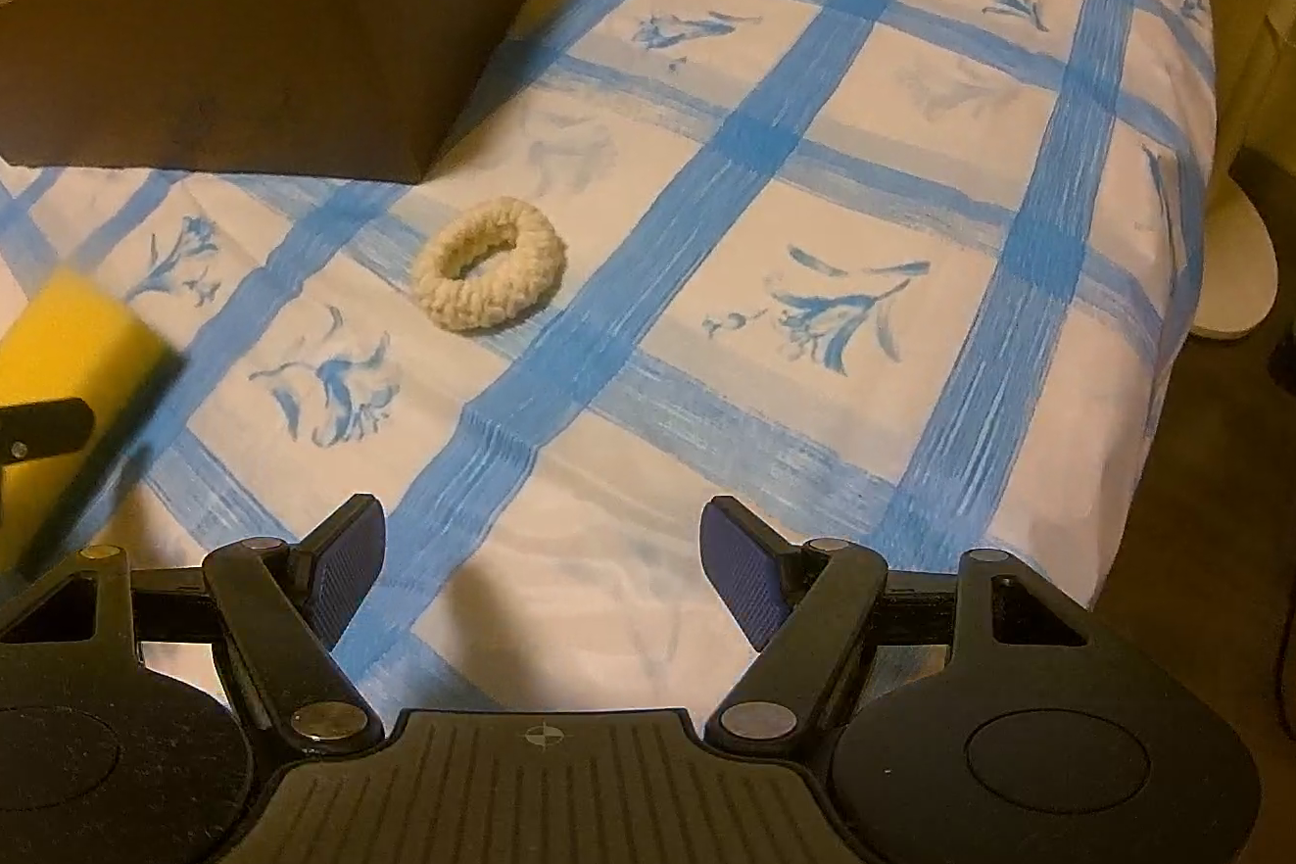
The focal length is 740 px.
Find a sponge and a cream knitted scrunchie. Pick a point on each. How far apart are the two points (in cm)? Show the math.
Sponge: pixel (79, 343), depth ~ 22.8 cm
Cream knitted scrunchie: pixel (498, 295), depth ~ 22.7 cm
Offset across the image ~ 15.5 cm
Depth offset = 22.8 - 22.7 = 0.1 cm
Total distance = sqrt(offset across the image**2 + depth offset**2) = sqrt(15.5**2 + 0.1**2) = 15.5 cm
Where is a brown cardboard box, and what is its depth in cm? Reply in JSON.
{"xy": [324, 42], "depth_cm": 22.6}
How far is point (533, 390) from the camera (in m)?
0.218
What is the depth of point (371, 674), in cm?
18.0
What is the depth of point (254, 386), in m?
0.241
